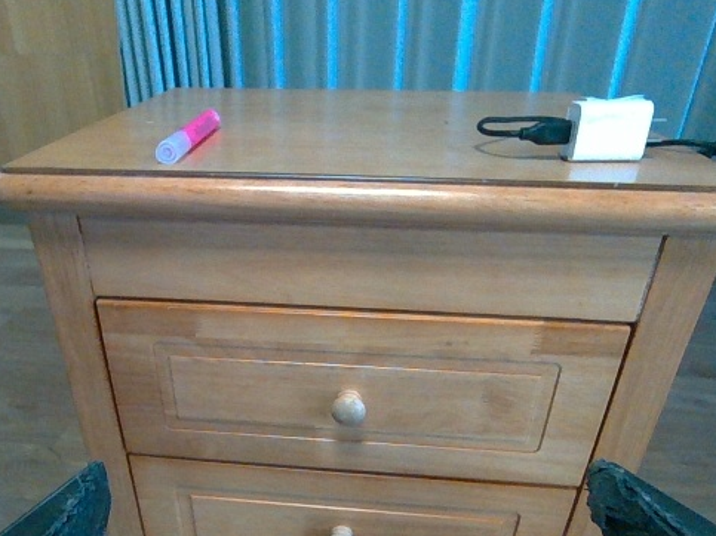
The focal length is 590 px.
Prompt: With left and right reversed by mistake, which of the nightstand located at x=68, y=353 or the white charger located at x=610, y=126 would be picked as 'the one on the right'?
Response: The nightstand.

Prompt: Which edge of the image, left or right, should be trimmed inward to remove the nightstand located at x=68, y=353 while keeping the round knob located at x=350, y=410?
Response: Left.

Prompt: In a left-right flipped copy of this picture, which side would the round knob located at x=350, y=410 be on relative to the white charger located at x=610, y=126, left or right?
Response: Right.

